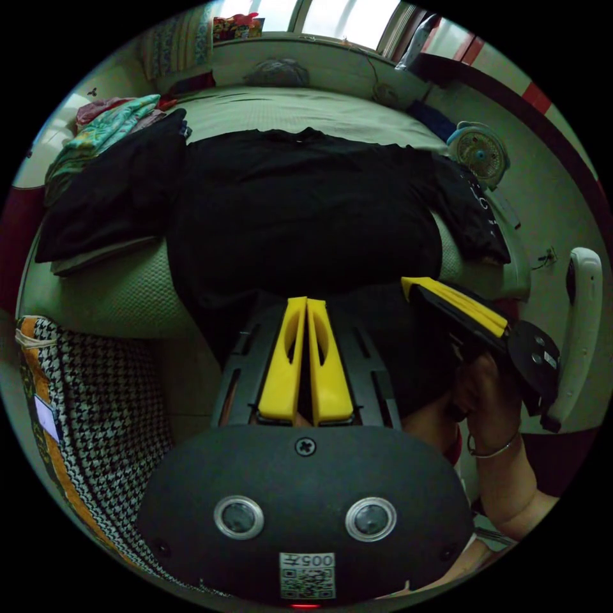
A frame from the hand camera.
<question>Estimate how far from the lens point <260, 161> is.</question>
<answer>33.4 cm</answer>
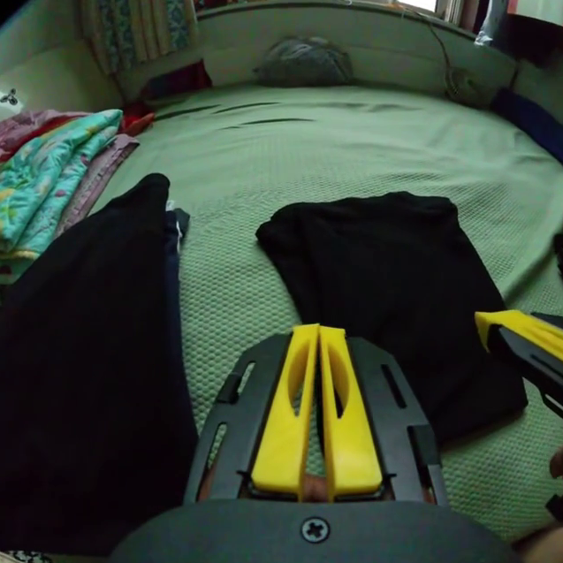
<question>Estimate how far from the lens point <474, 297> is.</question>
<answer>29.2 cm</answer>
